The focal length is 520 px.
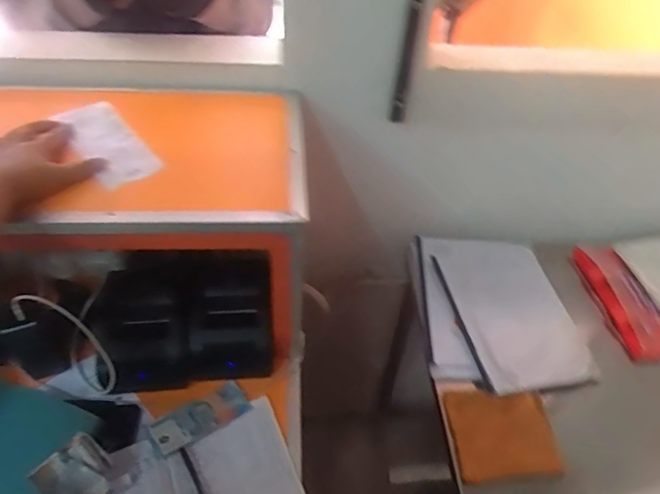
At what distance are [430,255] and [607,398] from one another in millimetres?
421

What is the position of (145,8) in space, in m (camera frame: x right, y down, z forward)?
(-0.306, -0.396, 0.879)

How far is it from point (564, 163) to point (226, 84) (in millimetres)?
664

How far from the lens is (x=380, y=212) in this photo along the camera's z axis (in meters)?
1.048

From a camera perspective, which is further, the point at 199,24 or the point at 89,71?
the point at 199,24

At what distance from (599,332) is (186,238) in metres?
0.770

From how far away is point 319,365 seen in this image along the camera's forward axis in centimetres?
151.4

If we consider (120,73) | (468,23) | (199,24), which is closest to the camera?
(120,73)

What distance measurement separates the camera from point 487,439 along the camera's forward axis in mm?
771

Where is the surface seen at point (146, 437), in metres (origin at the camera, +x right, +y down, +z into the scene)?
(-0.262, 0.273, 0.755)

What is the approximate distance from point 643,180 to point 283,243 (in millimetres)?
774

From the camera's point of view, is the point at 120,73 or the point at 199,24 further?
the point at 199,24

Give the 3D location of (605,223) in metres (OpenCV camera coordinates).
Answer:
(0.584, -0.049, 1.096)

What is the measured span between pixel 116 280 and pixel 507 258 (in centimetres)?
69.7

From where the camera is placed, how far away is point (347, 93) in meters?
0.845

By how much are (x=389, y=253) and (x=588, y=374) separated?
44.1 cm

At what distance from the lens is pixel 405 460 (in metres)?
1.759

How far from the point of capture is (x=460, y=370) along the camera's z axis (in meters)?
0.858

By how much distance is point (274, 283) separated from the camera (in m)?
0.763

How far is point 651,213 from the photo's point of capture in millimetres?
1072

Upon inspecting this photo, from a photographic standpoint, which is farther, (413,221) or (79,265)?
(413,221)

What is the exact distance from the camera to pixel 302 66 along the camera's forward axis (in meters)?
0.816

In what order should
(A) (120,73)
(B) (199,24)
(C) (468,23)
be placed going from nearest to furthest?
(A) (120,73), (B) (199,24), (C) (468,23)
